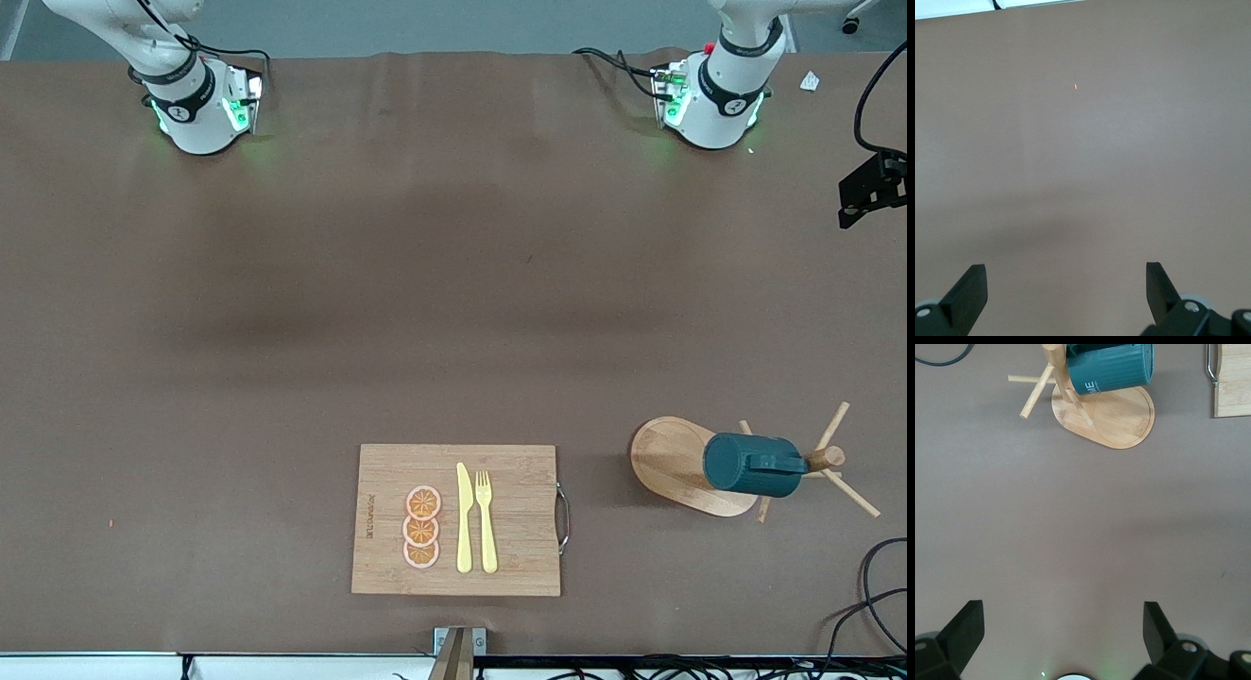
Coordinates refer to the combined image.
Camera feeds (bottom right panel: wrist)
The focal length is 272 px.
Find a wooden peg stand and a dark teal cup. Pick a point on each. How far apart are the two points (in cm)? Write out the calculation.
Wooden peg stand: pixel (1113, 421), depth ≈ 56.9 cm
Dark teal cup: pixel (1109, 367), depth ≈ 33.0 cm
Offset in the image plane ≈ 3.7 cm
Depth offset = 56.9 - 33.0 = 23.9 cm
Total distance = √(offset in the image plane² + depth offset²) = √(3.7² + 23.9²) = 24.2 cm
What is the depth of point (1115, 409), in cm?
56.4
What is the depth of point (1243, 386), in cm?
54.5
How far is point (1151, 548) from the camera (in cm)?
63.2
